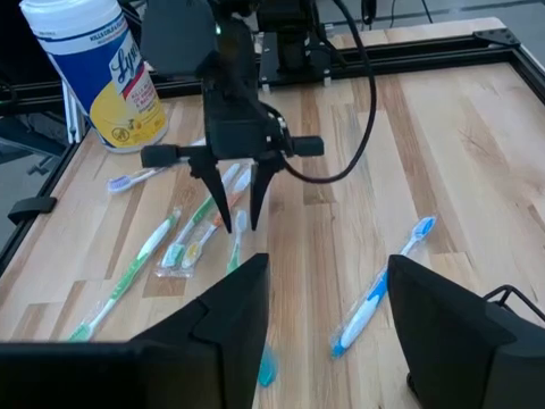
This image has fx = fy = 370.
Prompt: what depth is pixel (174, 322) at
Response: about 6.7 cm

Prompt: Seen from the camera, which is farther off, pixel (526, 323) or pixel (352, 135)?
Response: pixel (352, 135)

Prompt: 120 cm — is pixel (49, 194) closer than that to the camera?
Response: yes

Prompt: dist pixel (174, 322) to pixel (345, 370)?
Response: about 29.1 cm

